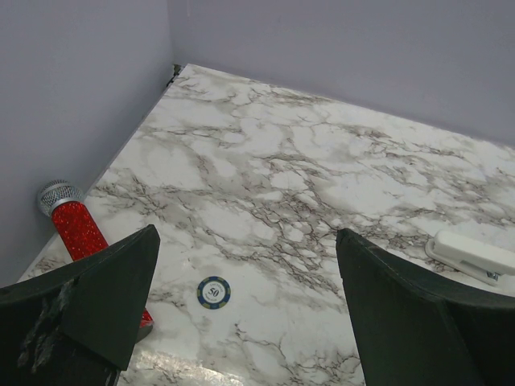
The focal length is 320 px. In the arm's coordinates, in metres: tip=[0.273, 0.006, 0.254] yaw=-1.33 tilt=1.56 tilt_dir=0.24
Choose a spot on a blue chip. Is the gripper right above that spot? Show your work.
Blue chip: at (213, 291)
Where the gripper would land: (222, 356)
Gap right in the picture ~ -0.016 m
Gap up in the picture ~ 0.071 m
Picture right, in the arm's axes = (cos(yaw), sin(yaw)) = (cos(-1.33), sin(-1.33)) = (0.238, -0.971)
Picture up, in the arm's axes = (-sin(yaw), cos(yaw)) = (0.971, 0.238)
Move = gap right * picture right + gap up * picture up = -0.016 * (0.238, -0.971) + 0.071 * (0.971, 0.238) = (0.065, 0.032) m
Target = tip + move = (0.273, 0.006) + (0.065, 0.032) = (0.338, 0.038) m
Distance to move = sqrt(0.065**2 + 0.032**2) = 0.072 m
Lined up (within 0.02 m)? 0.072 >= 0.02, so no
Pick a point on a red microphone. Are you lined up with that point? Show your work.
Red microphone: at (59, 199)
Where the gripper would land: (222, 356)
Gap right in the picture ~ -0.209 m
Gap up in the picture ~ 0.158 m
Picture right, in the arm's axes = (cos(yaw), sin(yaw)) = (cos(-1.33), sin(-1.33)) = (0.238, -0.971)
Picture up, in the arm's axes = (-sin(yaw), cos(yaw)) = (0.971, 0.238)
Move = gap right * picture right + gap up * picture up = -0.209 * (0.238, -0.971) + 0.158 * (0.971, 0.238) = (0.104, 0.241) m
Target = tip + move = (0.273, 0.006) + (0.104, 0.241) = (0.377, 0.247) m
Distance to move = sqrt(0.104**2 + 0.241**2) = 0.262 m
Lined up (within 0.02 m)? 0.262 >= 0.02, so no
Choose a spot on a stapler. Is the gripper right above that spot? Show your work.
Stapler: at (484, 261)
Where the gripper would land: (222, 356)
Gap right in the picture ~ 0.328 m
Gap up in the picture ~ 0.111 m
Picture right, in the arm's axes = (cos(yaw), sin(yaw)) = (cos(-1.33), sin(-1.33)) = (0.238, -0.971)
Picture up, in the arm's axes = (-sin(yaw), cos(yaw)) = (0.971, 0.238)
Move = gap right * picture right + gap up * picture up = 0.328 * (0.238, -0.971) + 0.111 * (0.971, 0.238) = (0.186, -0.292) m
Target = tip + move = (0.273, 0.006) + (0.186, -0.292) = (0.459, -0.286) m
Distance to move = sqrt(0.186**2 + (-0.292)**2) = 0.346 m
Lined up (within 0.02 m)? 0.346 >= 0.02, so no
